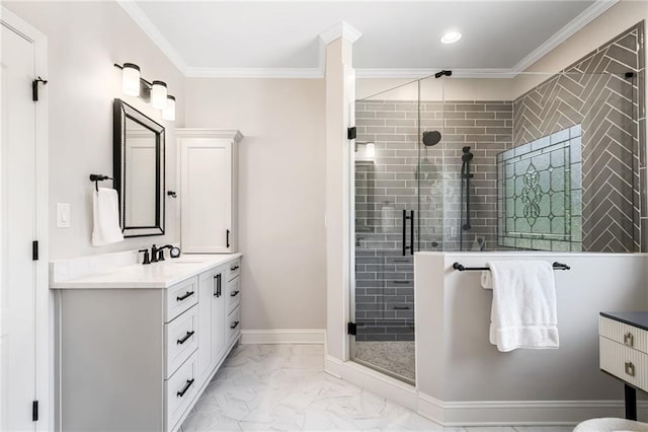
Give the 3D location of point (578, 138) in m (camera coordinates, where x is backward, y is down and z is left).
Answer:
(-2.03, -0.51, -1.68)

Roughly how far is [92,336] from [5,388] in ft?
1.14

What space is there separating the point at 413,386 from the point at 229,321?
1.54 m

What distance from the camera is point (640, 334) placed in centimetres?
135

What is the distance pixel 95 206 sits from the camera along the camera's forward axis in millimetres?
1812

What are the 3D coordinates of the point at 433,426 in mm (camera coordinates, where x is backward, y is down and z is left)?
(-1824, 1248, -653)

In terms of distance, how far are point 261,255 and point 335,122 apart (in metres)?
1.51

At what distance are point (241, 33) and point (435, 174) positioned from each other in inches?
76.0

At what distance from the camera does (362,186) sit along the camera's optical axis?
7.95 feet

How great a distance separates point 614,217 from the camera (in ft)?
6.45

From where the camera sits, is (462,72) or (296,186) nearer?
(462,72)

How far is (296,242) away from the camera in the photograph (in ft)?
10.3

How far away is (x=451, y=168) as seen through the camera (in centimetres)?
205

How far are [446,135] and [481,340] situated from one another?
4.33 feet

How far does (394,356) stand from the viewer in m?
2.30

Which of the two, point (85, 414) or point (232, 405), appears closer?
point (85, 414)

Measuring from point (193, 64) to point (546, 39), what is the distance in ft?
10.4

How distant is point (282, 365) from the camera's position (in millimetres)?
2609

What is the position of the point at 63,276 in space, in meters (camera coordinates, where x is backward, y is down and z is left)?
(-1.57, 0.31, 1.33)

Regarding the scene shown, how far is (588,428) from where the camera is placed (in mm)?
1223

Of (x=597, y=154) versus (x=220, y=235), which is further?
(x=220, y=235)

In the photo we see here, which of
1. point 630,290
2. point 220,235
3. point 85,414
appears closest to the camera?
point 85,414

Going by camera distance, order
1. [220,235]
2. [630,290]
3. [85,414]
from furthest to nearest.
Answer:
1. [220,235]
2. [630,290]
3. [85,414]
